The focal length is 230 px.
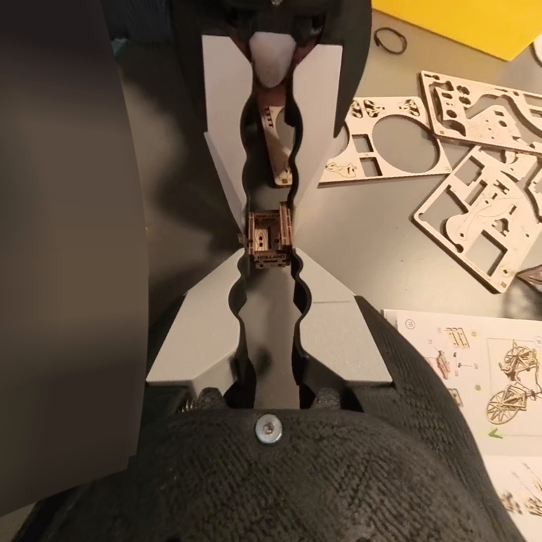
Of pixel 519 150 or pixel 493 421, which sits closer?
pixel 493 421

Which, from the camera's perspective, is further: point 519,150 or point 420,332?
point 519,150

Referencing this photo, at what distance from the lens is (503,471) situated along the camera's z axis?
0.449 ft

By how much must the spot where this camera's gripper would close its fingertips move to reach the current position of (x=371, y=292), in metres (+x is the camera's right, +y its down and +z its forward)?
(0.074, 0.030, 0.014)

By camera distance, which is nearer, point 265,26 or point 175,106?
point 265,26

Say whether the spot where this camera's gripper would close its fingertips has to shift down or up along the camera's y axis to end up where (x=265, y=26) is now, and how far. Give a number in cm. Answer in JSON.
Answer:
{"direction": "up", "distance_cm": 11.2}

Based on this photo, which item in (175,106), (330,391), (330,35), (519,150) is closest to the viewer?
(330,391)

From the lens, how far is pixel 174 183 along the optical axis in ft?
0.562

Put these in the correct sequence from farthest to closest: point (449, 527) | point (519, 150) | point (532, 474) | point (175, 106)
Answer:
1. point (519, 150)
2. point (175, 106)
3. point (532, 474)
4. point (449, 527)

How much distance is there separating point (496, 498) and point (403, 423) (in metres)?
0.018

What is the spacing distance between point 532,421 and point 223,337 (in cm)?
21.0

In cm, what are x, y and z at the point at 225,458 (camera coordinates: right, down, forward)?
(-0.9, 3.8, 4.6)

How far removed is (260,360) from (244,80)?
0.159 meters

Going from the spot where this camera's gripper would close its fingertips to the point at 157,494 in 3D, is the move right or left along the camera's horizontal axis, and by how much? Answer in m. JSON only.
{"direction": "left", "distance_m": 0.020}

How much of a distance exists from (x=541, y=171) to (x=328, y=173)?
0.706 feet

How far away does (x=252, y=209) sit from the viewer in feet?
0.570

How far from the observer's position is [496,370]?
148 millimetres

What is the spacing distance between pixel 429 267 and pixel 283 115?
17.9cm

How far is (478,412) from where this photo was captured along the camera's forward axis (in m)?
0.143

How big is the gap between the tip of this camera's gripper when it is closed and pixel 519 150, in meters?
0.272

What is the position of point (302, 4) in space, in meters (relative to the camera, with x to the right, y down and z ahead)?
(0.014, -0.123, 0.105)

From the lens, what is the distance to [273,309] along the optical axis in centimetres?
15.5

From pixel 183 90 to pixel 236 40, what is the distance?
100mm

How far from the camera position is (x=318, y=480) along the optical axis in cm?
4.3

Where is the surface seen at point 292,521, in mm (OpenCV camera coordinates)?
(4, 42, 38)

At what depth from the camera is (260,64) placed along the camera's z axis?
0.133m

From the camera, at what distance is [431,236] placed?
0.613 feet
